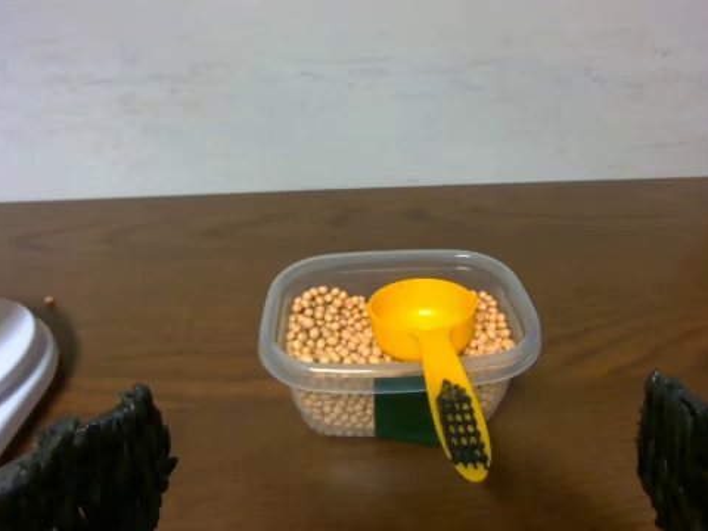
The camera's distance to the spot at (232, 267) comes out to 469 mm.
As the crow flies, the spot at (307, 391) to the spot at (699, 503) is 203 mm.
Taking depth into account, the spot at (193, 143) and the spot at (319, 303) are 348 mm apart.
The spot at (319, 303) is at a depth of 323 mm.
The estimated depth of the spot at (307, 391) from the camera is 260 mm.
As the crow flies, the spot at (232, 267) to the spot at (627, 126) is 513 mm.
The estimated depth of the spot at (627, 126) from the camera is 584 mm.
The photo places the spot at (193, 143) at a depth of 579 mm.
